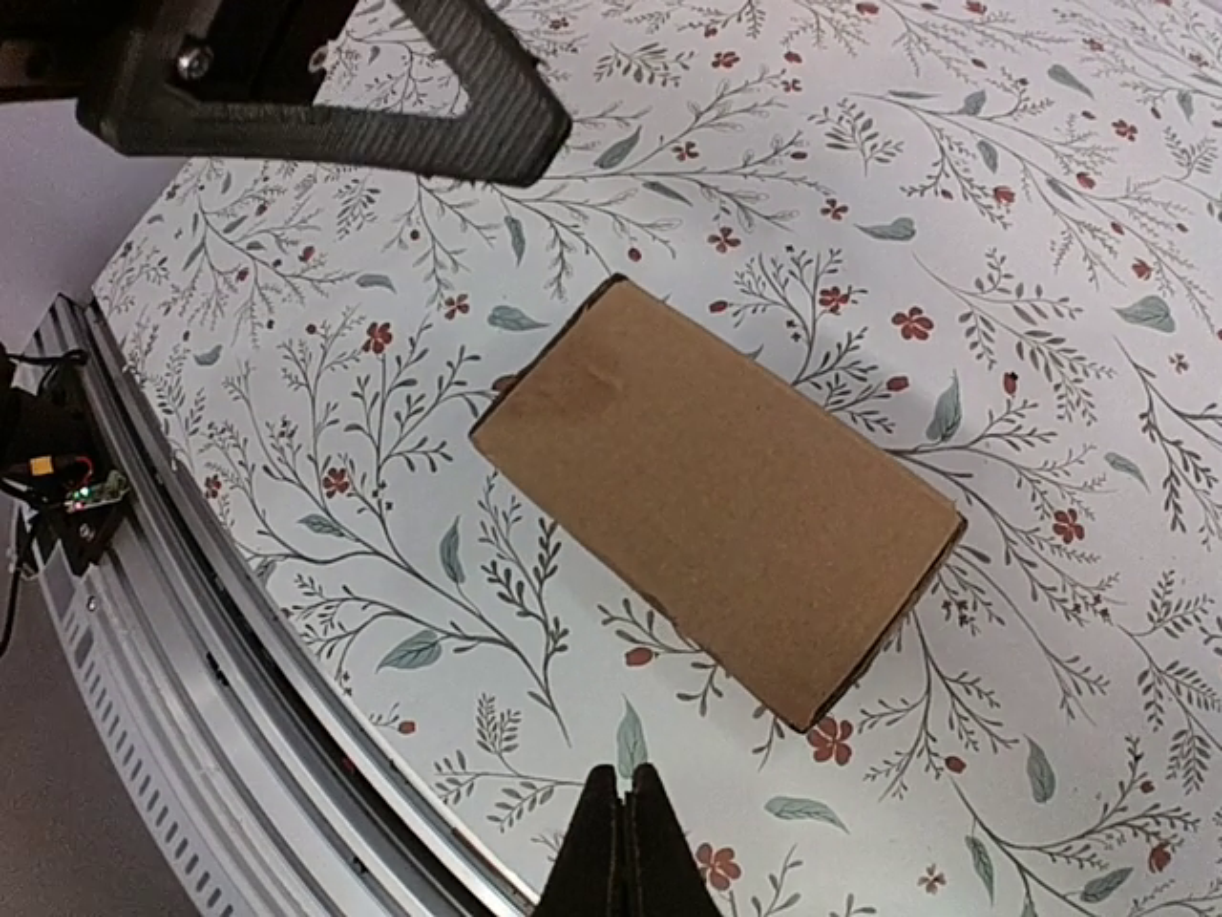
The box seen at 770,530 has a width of 58 mm.
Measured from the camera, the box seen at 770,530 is 139 mm away.
